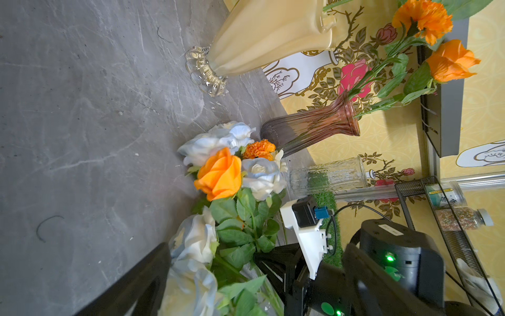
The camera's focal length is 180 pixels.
- In the approach direction, what's the distance between the fingertips and the orange marigold at pixel (427, 12)? Tell me briefly.
- Still 0.235 m.
- Is the orange rose at pixel (220, 176) within 0.023 m of the gripper's line of approach?
- No.
- which way to nudge the arm for the orange marigold at pixel (427, 12), left or right
Tell me briefly.
- Right!
- What is the remaining forward travel for the fingers to reach the orange rose at pixel (220, 176)? Tell me briefly.
- Around 0.122 m forward.
